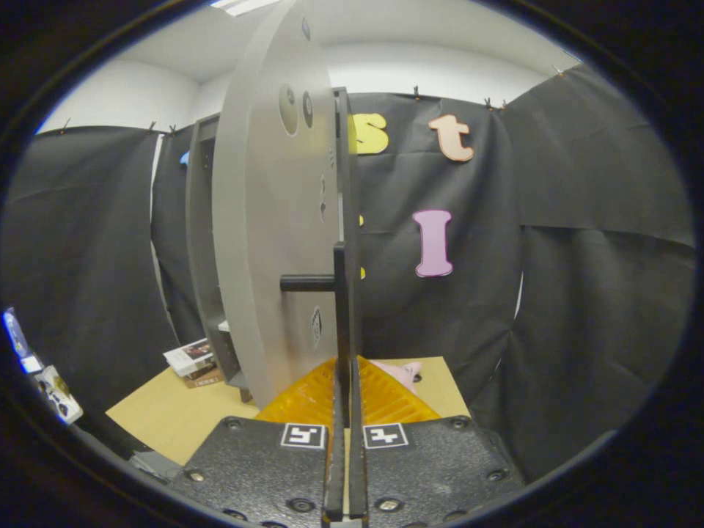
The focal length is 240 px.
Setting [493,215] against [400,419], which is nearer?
[400,419]

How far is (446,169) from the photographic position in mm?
891

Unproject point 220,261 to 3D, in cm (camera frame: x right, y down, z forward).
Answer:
(-6.3, -0.2, 10.1)

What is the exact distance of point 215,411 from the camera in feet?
1.729

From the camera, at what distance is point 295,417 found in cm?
7.8

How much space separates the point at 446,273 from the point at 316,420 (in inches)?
38.50

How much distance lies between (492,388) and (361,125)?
5.522 feet

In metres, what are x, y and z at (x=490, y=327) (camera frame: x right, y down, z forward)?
(0.675, 0.348, 0.961)

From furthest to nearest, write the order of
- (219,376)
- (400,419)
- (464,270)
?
(464,270)
(219,376)
(400,419)

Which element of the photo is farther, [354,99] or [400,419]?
[354,99]

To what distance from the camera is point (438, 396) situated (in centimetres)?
64.4

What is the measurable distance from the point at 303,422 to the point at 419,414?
0.049 metres

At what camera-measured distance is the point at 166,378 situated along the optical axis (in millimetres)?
626

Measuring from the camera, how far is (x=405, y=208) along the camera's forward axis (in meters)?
0.943

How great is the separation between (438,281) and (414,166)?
577mm

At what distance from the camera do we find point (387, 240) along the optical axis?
970 millimetres

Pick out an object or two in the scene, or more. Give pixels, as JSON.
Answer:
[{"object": "short black peg", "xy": [306, 282]}, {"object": "wooden table", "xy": [177, 413]}, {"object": "grey shoe cabinet door", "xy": [268, 242]}, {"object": "black handle bar", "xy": [345, 293]}]

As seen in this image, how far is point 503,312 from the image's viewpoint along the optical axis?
0.940 m
